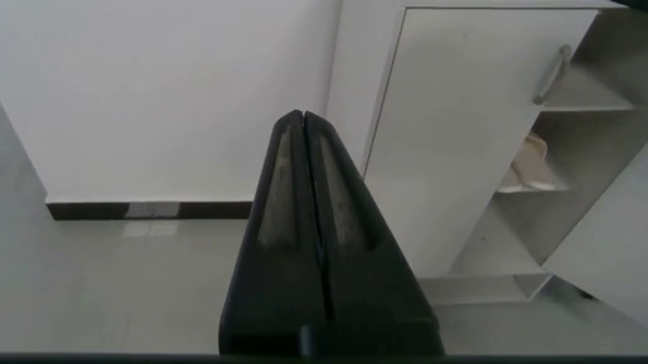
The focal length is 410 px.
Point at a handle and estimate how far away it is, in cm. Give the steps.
Position in the image: (564, 54)
Edge pixels: (540, 103), (569, 46)
Size in the image = sqrt((569 - 540)**2 + (103 - 46)**2) = 64 px
Physical size ~ 9.3 cm
Depth = focal length * physical size / size in the image = 410 * 9.3 / 64 = 59.6 cm
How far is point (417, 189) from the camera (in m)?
0.763
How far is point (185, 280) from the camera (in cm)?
108.7
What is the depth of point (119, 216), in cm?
119.3
